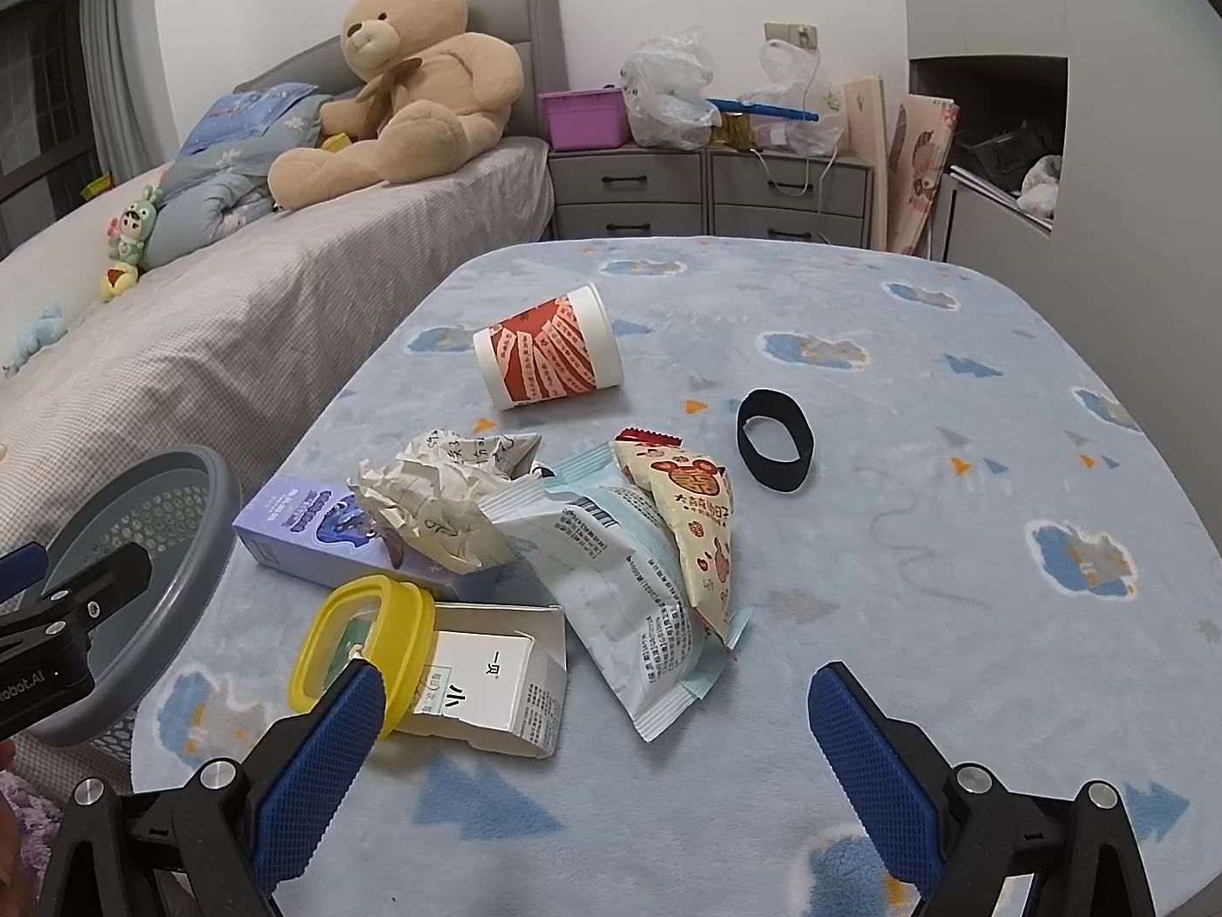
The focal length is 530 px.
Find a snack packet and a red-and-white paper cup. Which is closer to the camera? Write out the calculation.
Snack packet: at (589, 533), depth ≈ 18.6 cm
Red-and-white paper cup: at (556, 350), depth ≈ 29.7 cm
Depths: 18.6 < 29.7
Closer to the camera: snack packet
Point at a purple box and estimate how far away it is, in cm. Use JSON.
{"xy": [306, 528], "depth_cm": 23.1}
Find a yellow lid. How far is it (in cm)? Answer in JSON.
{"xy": [369, 626], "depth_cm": 18.9}
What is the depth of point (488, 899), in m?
0.143
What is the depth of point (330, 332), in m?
0.665
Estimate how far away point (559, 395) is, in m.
0.321
